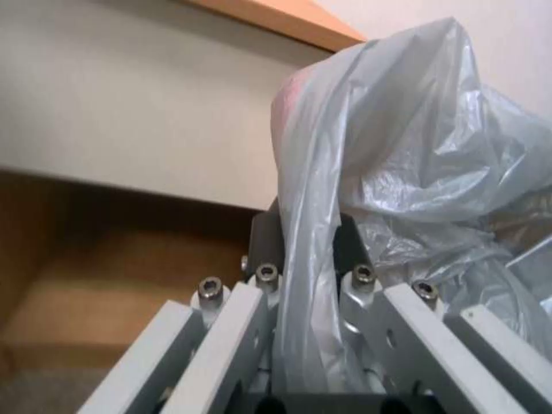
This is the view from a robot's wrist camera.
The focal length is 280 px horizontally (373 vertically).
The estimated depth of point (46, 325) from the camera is 0.386 meters.
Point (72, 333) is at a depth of 0.388 meters.
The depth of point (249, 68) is 0.255 meters.
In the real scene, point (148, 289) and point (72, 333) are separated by 0.109 meters, point to point.
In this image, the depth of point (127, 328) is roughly 0.413 meters.
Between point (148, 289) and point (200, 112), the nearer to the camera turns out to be point (200, 112).
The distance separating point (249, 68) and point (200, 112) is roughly 0.056 meters.
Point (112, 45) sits 0.230 meters from the camera.
